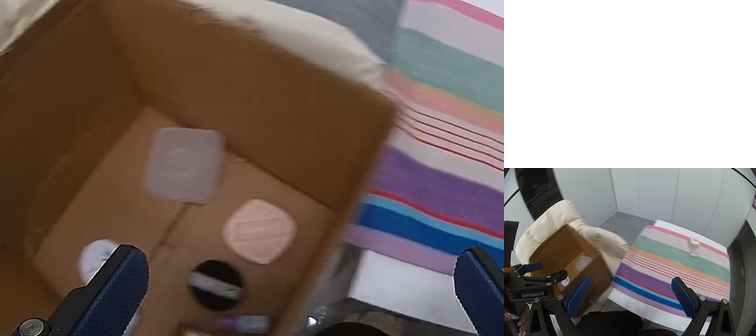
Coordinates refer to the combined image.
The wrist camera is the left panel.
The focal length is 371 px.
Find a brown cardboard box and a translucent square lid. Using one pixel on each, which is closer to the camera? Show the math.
Brown cardboard box: pixel (81, 76), depth ≈ 32.6 cm
Translucent square lid: pixel (183, 163), depth ≈ 38.3 cm
Depths: 32.6 < 38.3
Closer: brown cardboard box
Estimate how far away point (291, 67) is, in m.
0.24
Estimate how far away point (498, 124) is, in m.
0.42
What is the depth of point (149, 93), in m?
0.42
